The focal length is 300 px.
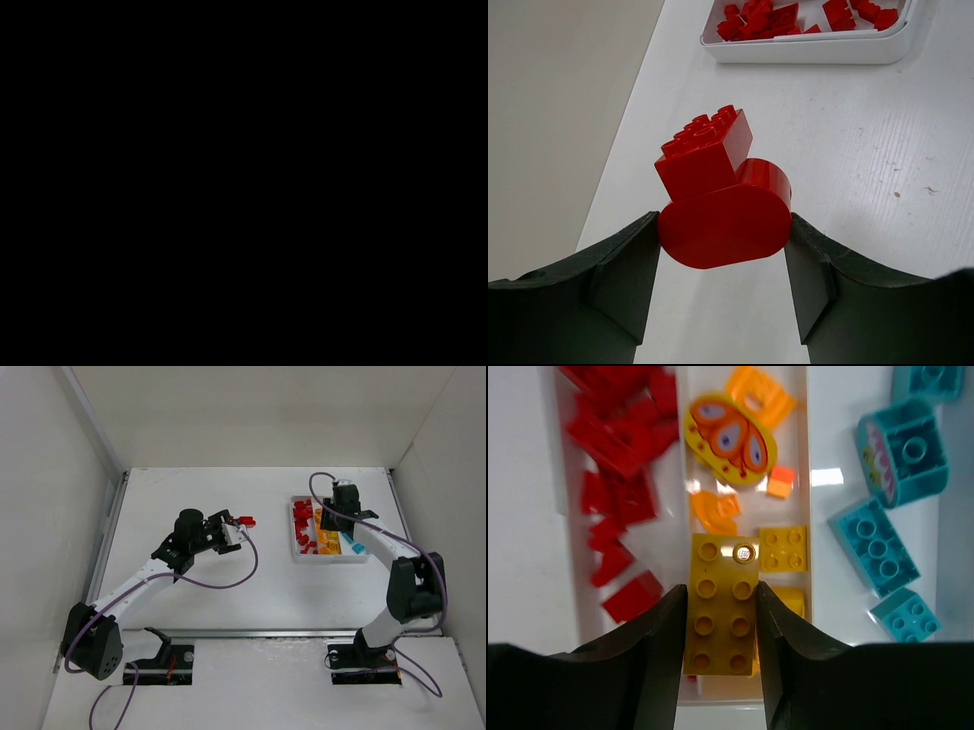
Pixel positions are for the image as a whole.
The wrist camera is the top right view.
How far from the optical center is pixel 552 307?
0.061 metres

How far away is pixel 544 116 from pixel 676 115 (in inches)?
7.98

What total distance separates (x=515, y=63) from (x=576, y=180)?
7.78 inches

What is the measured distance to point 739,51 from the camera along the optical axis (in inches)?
15.57

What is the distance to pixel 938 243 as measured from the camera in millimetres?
254

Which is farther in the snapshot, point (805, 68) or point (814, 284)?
point (805, 68)

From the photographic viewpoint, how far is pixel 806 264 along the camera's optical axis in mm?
102

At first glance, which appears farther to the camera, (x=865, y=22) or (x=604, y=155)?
(x=604, y=155)

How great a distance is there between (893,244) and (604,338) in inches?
10.39

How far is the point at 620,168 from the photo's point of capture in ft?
1.744

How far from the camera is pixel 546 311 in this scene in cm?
5.9

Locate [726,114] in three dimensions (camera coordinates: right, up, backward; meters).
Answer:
(-0.004, 0.037, -0.153)

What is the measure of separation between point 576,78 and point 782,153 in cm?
36.4

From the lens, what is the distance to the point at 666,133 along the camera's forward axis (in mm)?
483

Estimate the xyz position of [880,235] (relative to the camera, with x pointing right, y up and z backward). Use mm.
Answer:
(140, -47, -280)

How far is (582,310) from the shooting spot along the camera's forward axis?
0.072 m

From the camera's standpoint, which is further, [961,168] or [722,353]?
[722,353]

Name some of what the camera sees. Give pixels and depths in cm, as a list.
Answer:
- rounded red brick [725, 228]: 13.4 cm
- white tray [830, 53]: 32.7 cm
- table [860, 151]: 30.7 cm
